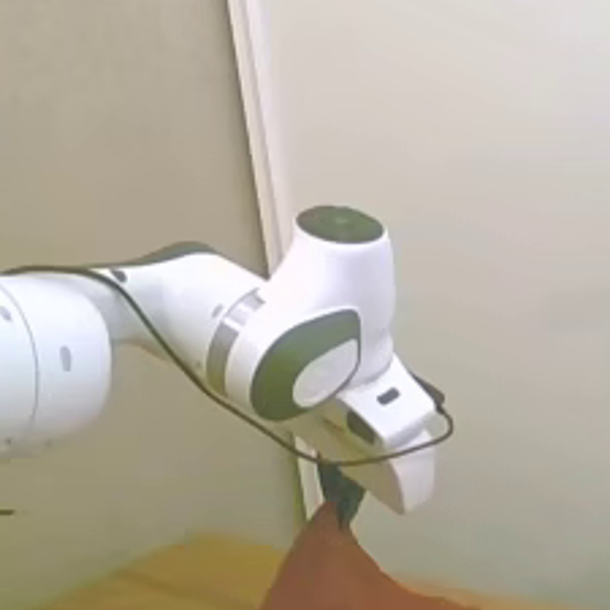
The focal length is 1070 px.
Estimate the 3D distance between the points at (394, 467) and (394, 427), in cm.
3.6
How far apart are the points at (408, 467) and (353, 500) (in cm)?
13.7
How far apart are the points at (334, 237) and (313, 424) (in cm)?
22.3
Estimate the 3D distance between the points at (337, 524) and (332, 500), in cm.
3.0
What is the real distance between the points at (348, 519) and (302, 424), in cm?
11.7
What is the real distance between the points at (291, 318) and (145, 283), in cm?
11.7
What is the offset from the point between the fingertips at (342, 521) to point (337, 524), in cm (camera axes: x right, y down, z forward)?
-0.5, 0.1, -1.4
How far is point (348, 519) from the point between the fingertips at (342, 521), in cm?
1.6
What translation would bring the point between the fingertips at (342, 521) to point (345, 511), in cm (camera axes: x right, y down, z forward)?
0.3, -1.4, -3.3
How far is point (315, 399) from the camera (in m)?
0.815
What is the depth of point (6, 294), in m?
0.591
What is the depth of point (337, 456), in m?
0.968
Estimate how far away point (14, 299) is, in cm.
59.6
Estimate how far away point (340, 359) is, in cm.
81.1
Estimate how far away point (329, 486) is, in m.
1.023
